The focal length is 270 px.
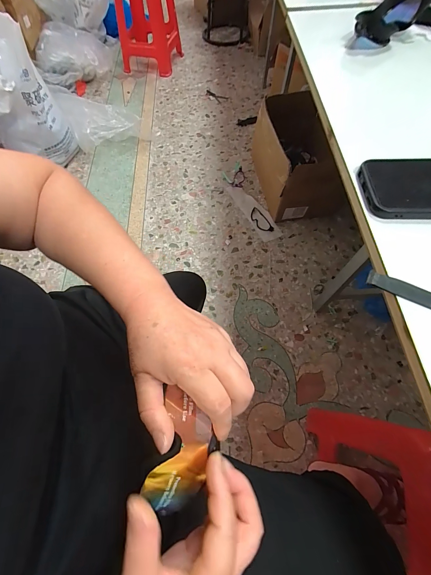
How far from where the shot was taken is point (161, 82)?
66.36 inches

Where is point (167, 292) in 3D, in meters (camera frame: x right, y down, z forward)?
(-0.048, 0.004, 0.253)

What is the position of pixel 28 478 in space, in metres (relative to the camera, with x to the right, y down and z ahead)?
(-0.121, 0.122, 0.167)

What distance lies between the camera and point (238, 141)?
4.806ft

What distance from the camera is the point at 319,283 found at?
1.103 meters

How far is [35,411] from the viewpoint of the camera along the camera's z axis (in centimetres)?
18.0

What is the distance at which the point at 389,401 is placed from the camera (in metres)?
0.923

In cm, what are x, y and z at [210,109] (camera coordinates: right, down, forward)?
(-3.9, -109.9, 158.7)

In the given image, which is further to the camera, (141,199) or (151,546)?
(141,199)

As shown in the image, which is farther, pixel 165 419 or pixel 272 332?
pixel 272 332

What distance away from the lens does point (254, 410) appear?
894 mm

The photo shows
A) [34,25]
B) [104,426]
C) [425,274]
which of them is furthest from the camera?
[34,25]

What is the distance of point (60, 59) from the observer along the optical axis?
1.580 m

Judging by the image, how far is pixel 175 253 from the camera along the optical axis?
115.8 cm

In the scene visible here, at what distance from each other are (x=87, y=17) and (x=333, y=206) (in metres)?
2.076

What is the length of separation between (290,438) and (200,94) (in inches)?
76.07

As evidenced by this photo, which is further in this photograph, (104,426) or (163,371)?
(104,426)

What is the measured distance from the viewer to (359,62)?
1.401 ft

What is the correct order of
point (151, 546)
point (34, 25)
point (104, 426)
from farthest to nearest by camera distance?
1. point (34, 25)
2. point (104, 426)
3. point (151, 546)

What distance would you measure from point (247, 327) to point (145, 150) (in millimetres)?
1177

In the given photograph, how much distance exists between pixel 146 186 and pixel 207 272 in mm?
592

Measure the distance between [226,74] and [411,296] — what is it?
2135 millimetres

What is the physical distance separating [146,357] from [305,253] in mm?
1067
